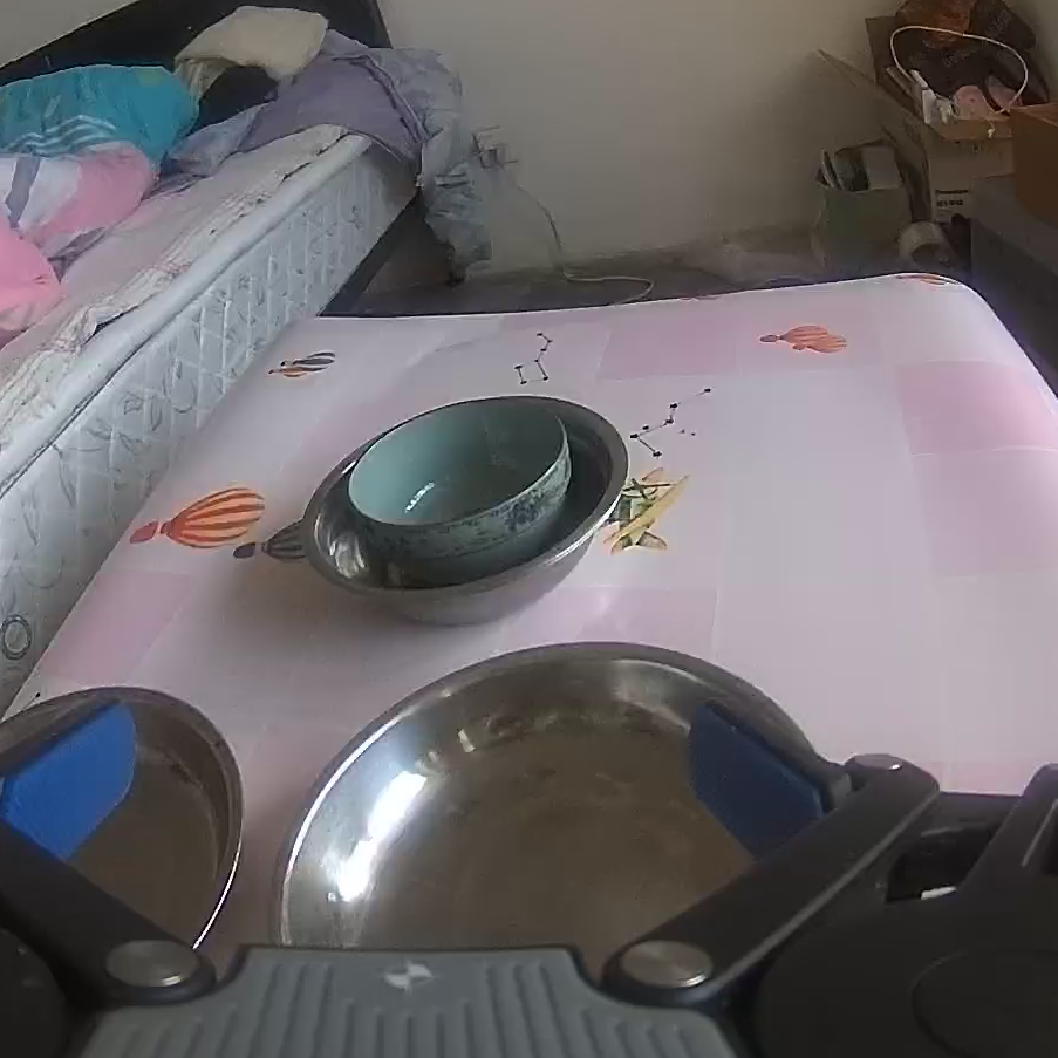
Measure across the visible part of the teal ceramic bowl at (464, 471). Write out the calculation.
Actual size ~ 11.5 cm
Opposite edges: (359, 521), (570, 461)
Apparent size = sqrt((570 - 359)**2 + (521 - 461)**2) = 219 px
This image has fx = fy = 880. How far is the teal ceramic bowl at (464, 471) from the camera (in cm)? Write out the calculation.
Depth = focal length * actual size / apparent size = 880 * 11.5 / 219 = 46.2 cm
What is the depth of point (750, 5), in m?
1.505
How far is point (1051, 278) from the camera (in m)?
0.753
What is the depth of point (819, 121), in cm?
159.6
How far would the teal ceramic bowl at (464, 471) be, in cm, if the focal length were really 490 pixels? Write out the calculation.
Depth = focal length * actual size / apparent size = 490 * 11.5 / 219 = 25.7 cm
